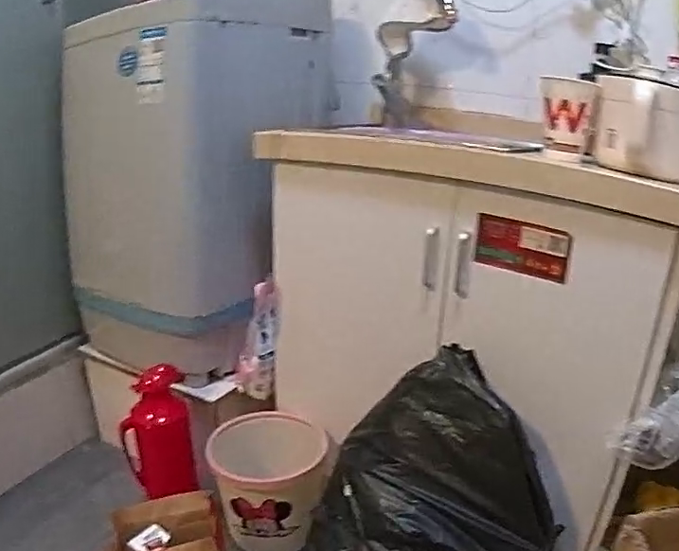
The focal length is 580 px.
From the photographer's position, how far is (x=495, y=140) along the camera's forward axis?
3.580 ft

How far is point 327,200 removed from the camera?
100.4 centimetres

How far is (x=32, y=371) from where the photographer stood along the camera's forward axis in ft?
4.250

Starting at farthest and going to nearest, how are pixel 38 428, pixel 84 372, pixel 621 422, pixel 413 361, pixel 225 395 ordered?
pixel 84 372, pixel 38 428, pixel 225 395, pixel 413 361, pixel 621 422

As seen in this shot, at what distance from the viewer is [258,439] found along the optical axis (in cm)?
114.7

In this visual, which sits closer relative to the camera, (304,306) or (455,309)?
(455,309)

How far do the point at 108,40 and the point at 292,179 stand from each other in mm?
492

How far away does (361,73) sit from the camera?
132.8 cm

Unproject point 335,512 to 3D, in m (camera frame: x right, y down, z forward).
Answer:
(-0.010, 0.386, 0.904)

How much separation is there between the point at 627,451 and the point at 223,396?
78.4 cm

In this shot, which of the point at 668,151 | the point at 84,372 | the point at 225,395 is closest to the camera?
the point at 668,151

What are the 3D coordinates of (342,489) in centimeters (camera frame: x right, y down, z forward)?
(0.2, 34.9, 91.1)

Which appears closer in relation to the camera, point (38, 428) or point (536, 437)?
point (536, 437)

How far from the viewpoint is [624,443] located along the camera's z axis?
0.784m

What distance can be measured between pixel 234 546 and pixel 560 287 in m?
0.807

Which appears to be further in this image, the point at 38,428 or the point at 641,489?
the point at 38,428

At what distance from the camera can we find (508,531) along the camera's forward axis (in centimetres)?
78.9

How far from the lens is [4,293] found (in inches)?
47.83

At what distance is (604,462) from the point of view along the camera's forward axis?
2.717ft

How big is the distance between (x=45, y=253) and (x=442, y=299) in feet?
3.110

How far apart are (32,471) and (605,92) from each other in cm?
149.6

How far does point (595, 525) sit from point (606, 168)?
0.594m

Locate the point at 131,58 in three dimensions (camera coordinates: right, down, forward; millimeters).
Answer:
(-395, -431, 1017)
